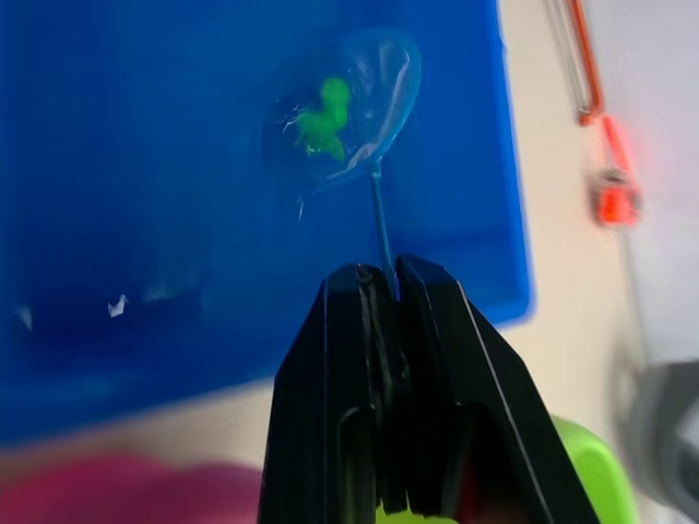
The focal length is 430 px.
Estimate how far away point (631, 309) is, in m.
0.58
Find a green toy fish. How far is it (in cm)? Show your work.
Position in the image: (319, 126)
Opposite edges: (318, 153), (326, 79)
Size in the image = sqrt((326 - 318)^2 + (153 - 79)^2) = 74 px
Physical size ≈ 3.1 cm
Depth = focal length * physical size / size in the image = 430 * 3.1 / 74 = 18.0 cm
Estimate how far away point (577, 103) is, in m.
0.51
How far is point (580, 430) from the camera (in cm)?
23.1
